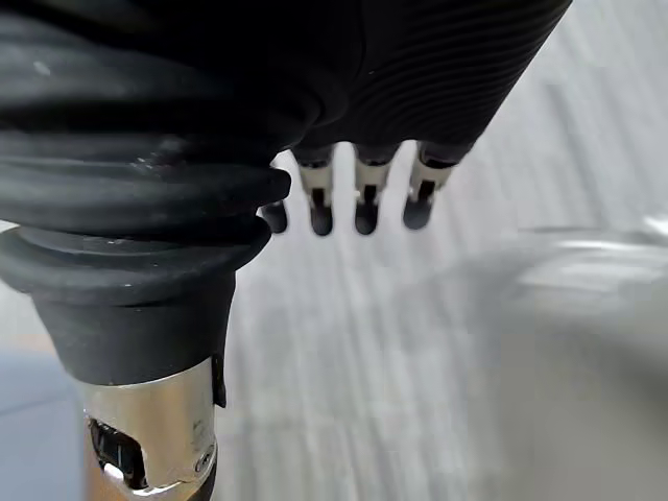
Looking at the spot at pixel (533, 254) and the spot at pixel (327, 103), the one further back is the spot at pixel (533, 254).
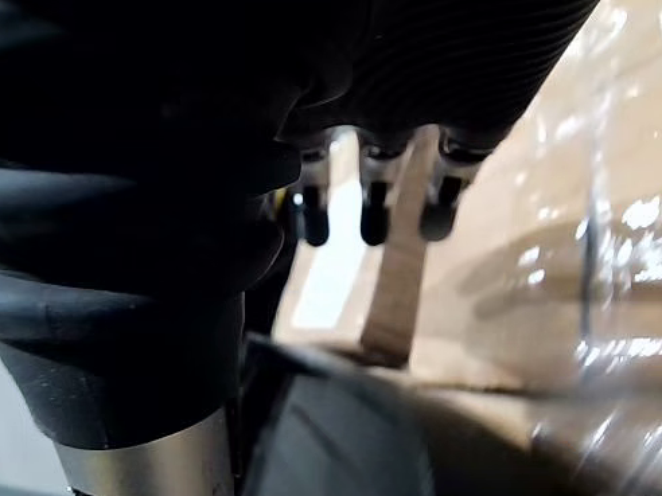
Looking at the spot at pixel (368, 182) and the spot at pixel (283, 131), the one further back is the spot at pixel (368, 182).
